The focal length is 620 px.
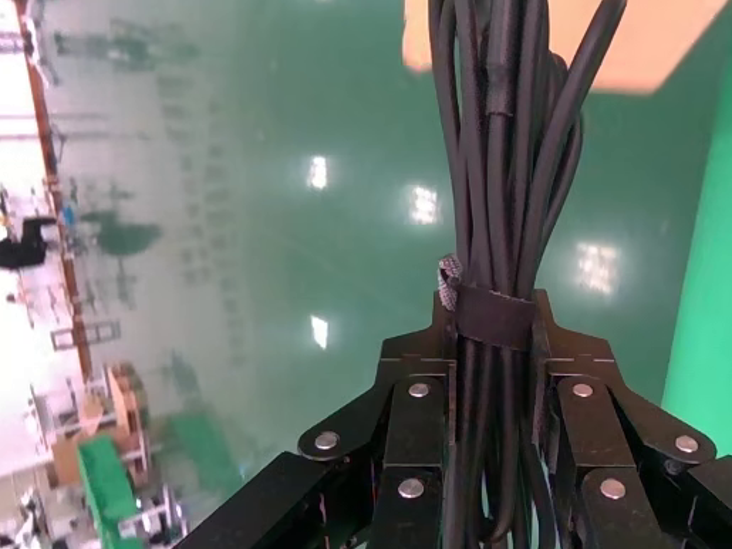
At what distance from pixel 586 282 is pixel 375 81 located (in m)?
0.26

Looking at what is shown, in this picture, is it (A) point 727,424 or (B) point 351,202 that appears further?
(B) point 351,202

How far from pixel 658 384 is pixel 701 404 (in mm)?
30

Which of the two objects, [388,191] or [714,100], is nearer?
[714,100]

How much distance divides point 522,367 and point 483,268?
0.083ft

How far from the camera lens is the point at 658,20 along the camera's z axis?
32.7cm

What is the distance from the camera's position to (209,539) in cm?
8.9

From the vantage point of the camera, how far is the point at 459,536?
14.6 centimetres

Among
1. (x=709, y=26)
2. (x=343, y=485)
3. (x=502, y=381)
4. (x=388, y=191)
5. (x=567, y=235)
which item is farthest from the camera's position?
(x=388, y=191)

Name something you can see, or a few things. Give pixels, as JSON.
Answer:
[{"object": "looped black data cable", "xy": [503, 137]}]

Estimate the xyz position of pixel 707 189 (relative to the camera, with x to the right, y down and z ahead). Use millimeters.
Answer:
(189, -48, 322)

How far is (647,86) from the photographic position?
1.114 feet

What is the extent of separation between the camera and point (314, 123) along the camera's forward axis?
0.65 metres

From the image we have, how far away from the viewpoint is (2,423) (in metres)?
5.51

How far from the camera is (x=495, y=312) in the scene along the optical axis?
13.8cm

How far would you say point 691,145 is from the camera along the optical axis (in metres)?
0.32

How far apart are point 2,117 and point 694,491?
5662 mm

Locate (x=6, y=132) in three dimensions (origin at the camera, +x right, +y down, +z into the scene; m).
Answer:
(-2.603, -1.032, 4.989)
